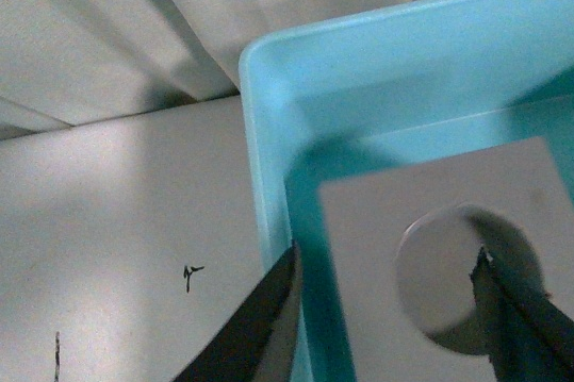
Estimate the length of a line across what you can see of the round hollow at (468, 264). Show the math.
Real span ≈ 4.9 cm
Endpoints: (416, 326), (507, 219)
Span in pixels = √((507 − 416)² + (326 − 219)²) = 140 px
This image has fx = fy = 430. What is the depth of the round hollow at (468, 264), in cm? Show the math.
Distance from the camera = focal length × real span / span in pixels = 430 × 4.9 / 140 = 15.1 cm
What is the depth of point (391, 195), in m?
0.159
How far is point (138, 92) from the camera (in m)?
0.266
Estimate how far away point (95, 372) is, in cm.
23.1
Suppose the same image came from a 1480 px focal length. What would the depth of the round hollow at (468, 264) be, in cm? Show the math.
Distance from the camera = focal length × real span / span in pixels = 1480 × 4.9 / 140 = 51.8 cm
